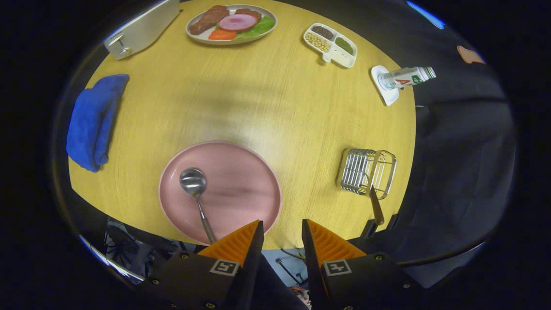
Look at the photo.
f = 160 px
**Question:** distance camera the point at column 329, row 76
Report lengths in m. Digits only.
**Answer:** 0.323

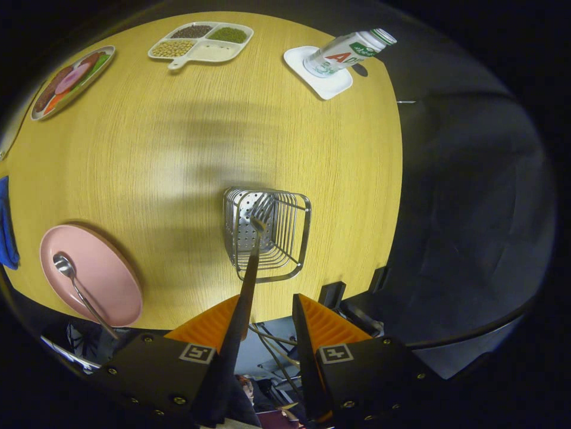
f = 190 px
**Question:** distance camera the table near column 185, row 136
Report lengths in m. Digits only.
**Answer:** 0.223

